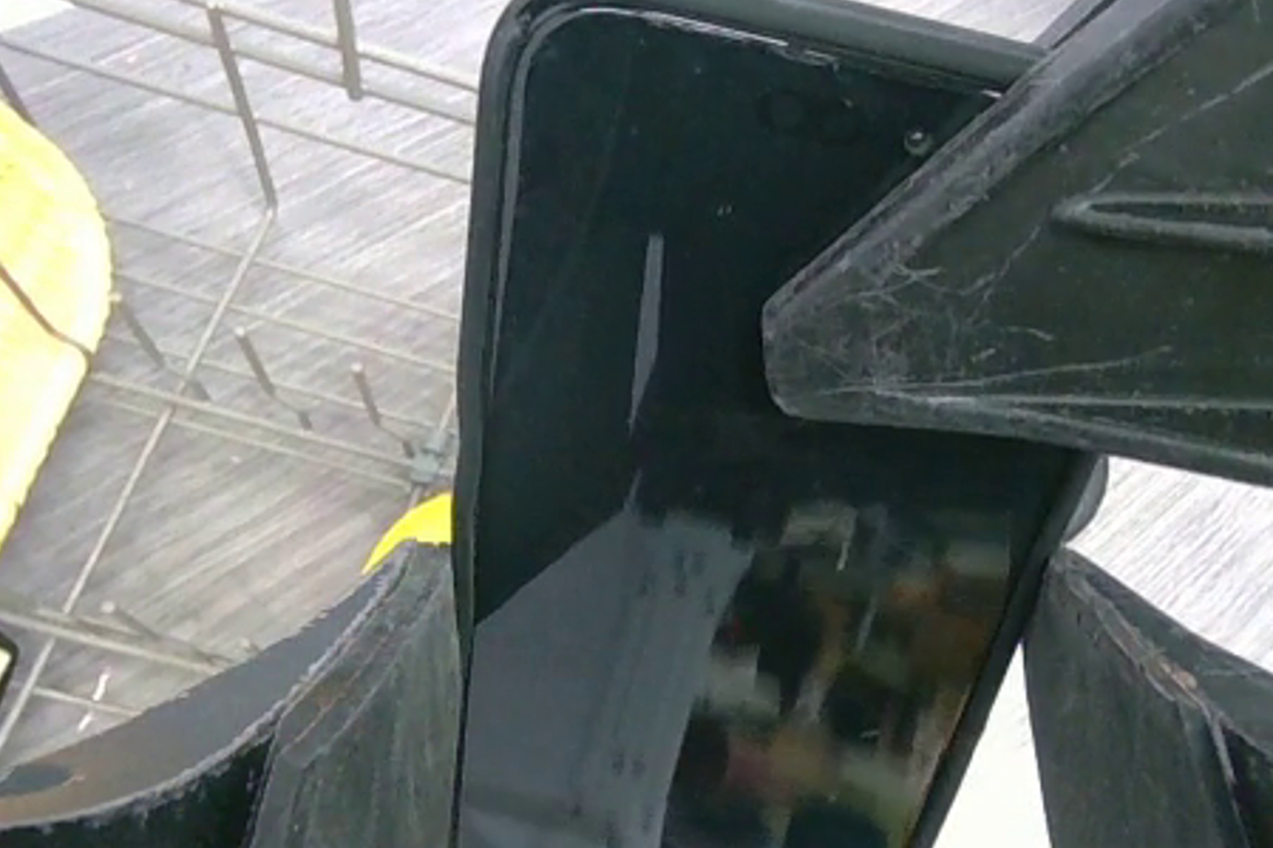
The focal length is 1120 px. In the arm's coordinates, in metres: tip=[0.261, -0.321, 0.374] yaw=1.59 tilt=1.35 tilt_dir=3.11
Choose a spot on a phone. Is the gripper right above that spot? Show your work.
Phone: at (724, 486)
Where the gripper would land: (757, 570)
Error right in the picture: about -0.008 m
Error up in the picture: about 0.004 m
Picture right, in the arm's axes = (cos(yaw), sin(yaw)) = (cos(1.59), sin(1.59)) = (-0.019, 1.000)
Picture up, in the arm's axes = (-sin(yaw), cos(yaw)) = (-1.000, -0.019)
Move = error right * picture right + error up * picture up = -0.008 * (-0.019, 1.000) + 0.004 * (-1.000, -0.019) = (-0.004, -0.008) m
New position = tip + move = (0.261, -0.321) + (-0.004, -0.008) = (0.257, -0.329) m
Distance to move = sqrt((-0.004)^2 + (-0.008)^2) = 0.009 m
Lined up (within 0.02 m)? 0.009 < 0.02, so yes
